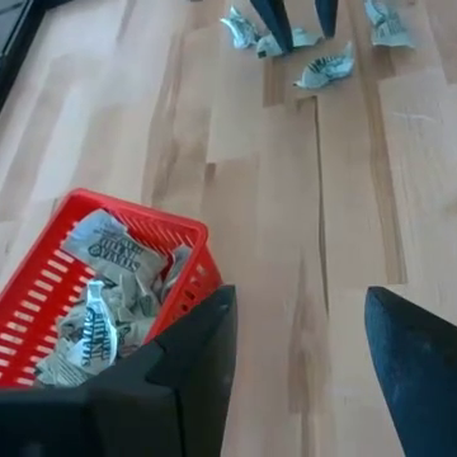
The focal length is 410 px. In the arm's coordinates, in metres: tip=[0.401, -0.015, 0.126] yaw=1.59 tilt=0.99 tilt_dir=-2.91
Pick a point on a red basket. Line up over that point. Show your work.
Red basket: pixel (12, 342)
Where the gripper would land: (359, 399)
Gap right in the image: about -0.192 m
Gap up in the image: about 0.037 m
Image right, in the arm's axes = (cos(yaw), sin(yaw)) = (cos(1.59), sin(1.59)) = (-0.019, 1.000)
Image up, in the arm's axes = (-sin(yaw), cos(yaw)) = (-1.000, -0.019)
Move = gap right * image right + gap up * image up = -0.192 * (-0.019, 1.000) + 0.037 * (-1.000, -0.019) = (-0.033, -0.193) m
New position = tip + move = (0.401, -0.015) + (-0.033, -0.193) = (0.368, -0.208) m
Length of the move = sqrt((-0.033)^2 + (-0.193)^2) = 0.196 m
Lined up already (within 0.02 m)? 0.196 >= 0.02, so no
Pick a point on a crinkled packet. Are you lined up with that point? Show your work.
Crinkled packet: pixel (328, 69)
Where the gripper would land: (359, 399)
Gap right in the image: about 0.009 m (measured in the arm's xy plane; from this camera angle, the point appears left of the landing spot)
Gap up in the image: about 0.227 m
Image right, in the arm's axes = (cos(yaw), sin(yaw)) = (cos(1.59), sin(1.59)) = (-0.019, 1.000)
Image up, in the arm's axes = (-sin(yaw), cos(yaw)) = (-1.000, -0.019)
Move = gap right * image right + gap up * image up = 0.009 * (-0.019, 1.000) + 0.227 * (-1.000, -0.019) = (-0.227, 0.005) m
New position = tip + move = (0.401, -0.015) + (-0.227, 0.005) = (0.174, -0.010) m
Length of the move = sqrt((-0.227)^2 + 0.005^2) = 0.227 m
Lined up (within 0.02 m)? 0.227 >= 0.02, so no
